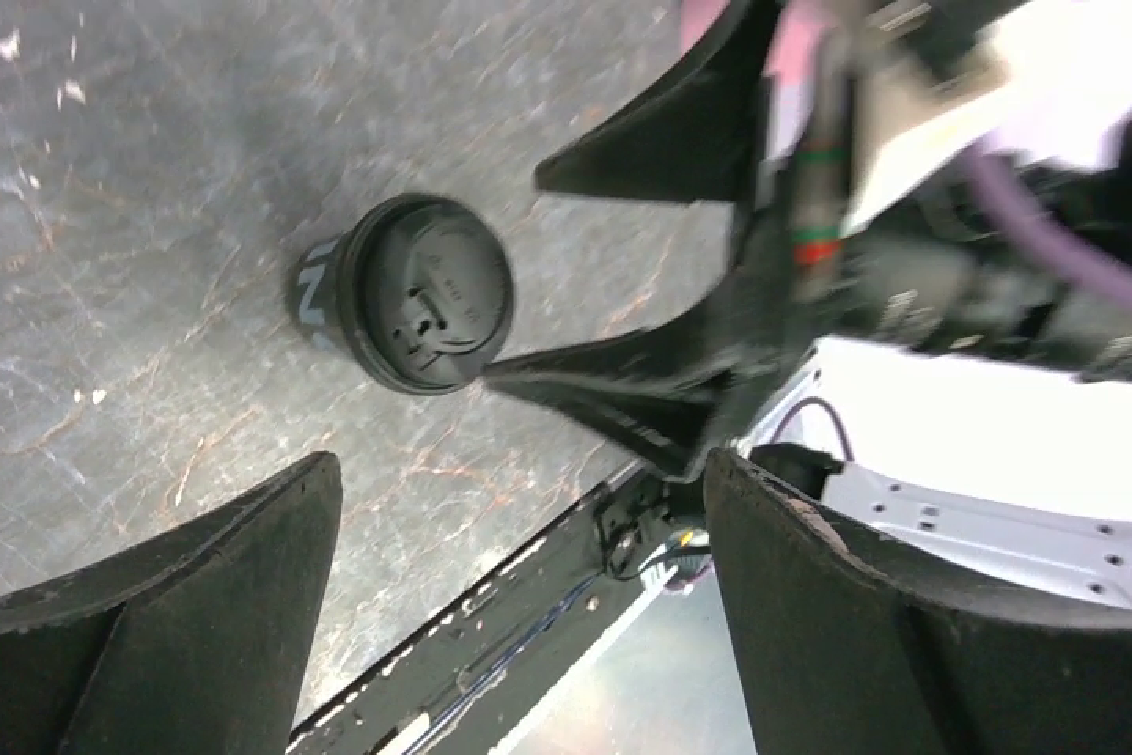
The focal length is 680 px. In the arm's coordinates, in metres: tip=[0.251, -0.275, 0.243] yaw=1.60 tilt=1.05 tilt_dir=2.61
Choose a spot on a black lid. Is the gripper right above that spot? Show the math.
Black lid: at (436, 290)
Spot straight below the gripper: (184, 400)
Gap right in the picture ≈ 0.073 m
Gap up in the picture ≈ 0.049 m
Picture right, in the arm's axes = (cos(yaw), sin(yaw)) = (cos(1.60), sin(1.60)) = (-0.029, 1.000)
Picture up, in the arm's axes = (-sin(yaw), cos(yaw)) = (-1.000, -0.029)
Move = gap right × picture right + gap up × picture up = 0.073 × (-0.029, 1.000) + 0.049 × (-1.000, -0.029) = (-0.051, 0.072) m
Target = tip + move = (0.251, -0.275) + (-0.051, 0.072) = (0.200, -0.203) m
Distance to move = √((-0.051)² + 0.072²) = 0.088 m
Lined up (within 0.02 m)? 0.088 ≥ 0.02, so no
